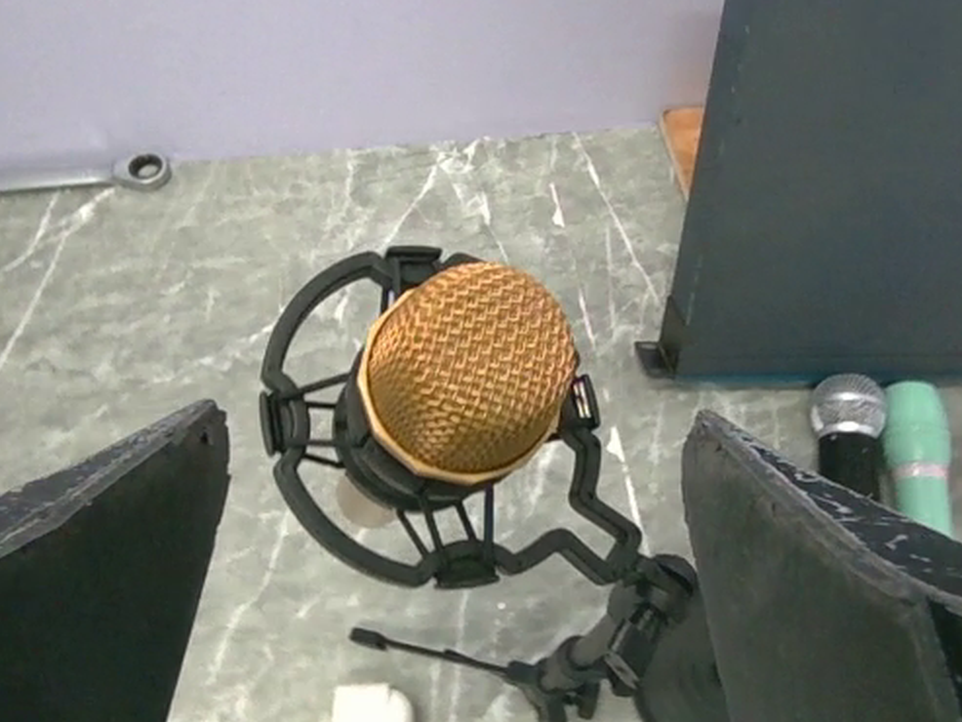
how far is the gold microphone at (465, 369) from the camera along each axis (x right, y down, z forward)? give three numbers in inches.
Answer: (-0.2, 0.4, 6.9)
